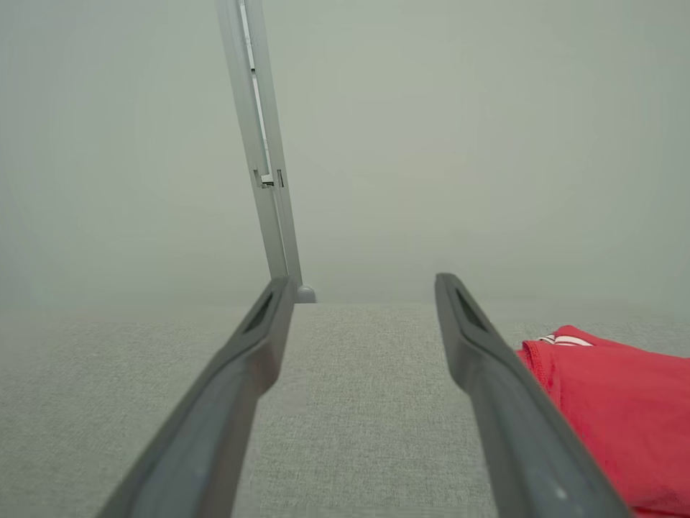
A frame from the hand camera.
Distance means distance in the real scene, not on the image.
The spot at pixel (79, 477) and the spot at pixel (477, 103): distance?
I get 28 inches.
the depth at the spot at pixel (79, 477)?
It's about 10 inches away.
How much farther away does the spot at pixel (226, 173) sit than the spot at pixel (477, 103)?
The gap is 5 inches.
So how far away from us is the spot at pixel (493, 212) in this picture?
27 inches.
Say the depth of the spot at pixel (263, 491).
The depth is 10 inches.
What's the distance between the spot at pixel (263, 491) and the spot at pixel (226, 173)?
Just about 25 inches.
